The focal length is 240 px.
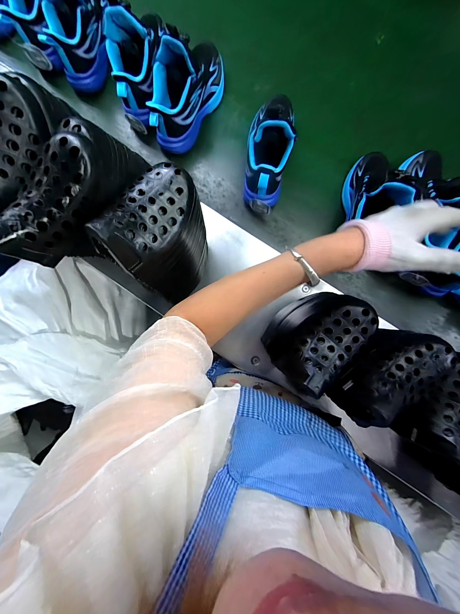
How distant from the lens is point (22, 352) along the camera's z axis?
1.731 ft

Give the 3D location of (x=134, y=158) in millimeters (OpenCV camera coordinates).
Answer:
(-126, -195, 315)

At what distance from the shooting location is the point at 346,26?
1.728 feet

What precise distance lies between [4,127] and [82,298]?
31.6cm

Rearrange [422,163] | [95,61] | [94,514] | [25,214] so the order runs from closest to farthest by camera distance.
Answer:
[94,514], [25,214], [422,163], [95,61]

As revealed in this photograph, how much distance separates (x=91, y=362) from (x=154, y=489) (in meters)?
0.463

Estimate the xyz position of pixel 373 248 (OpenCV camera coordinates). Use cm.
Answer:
(14.5, -5.9, 24.2)

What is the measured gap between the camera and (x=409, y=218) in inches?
10.08

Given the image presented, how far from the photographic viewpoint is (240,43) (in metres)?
0.551

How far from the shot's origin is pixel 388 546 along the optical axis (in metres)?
0.160

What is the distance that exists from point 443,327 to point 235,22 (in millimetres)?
822

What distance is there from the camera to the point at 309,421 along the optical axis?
1.069 ft

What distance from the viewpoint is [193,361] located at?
9.43 inches

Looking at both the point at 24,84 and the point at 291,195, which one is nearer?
the point at 24,84

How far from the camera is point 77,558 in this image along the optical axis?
10.4 centimetres

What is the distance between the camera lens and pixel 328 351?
308 mm

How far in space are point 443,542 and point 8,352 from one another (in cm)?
98.2

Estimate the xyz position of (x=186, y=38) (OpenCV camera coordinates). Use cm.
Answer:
(-7.5, -45.9, 40.9)

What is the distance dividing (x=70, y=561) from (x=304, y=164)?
680 mm

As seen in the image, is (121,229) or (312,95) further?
(312,95)

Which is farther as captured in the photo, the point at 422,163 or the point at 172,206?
the point at 422,163

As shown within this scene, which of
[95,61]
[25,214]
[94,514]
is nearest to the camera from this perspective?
[94,514]
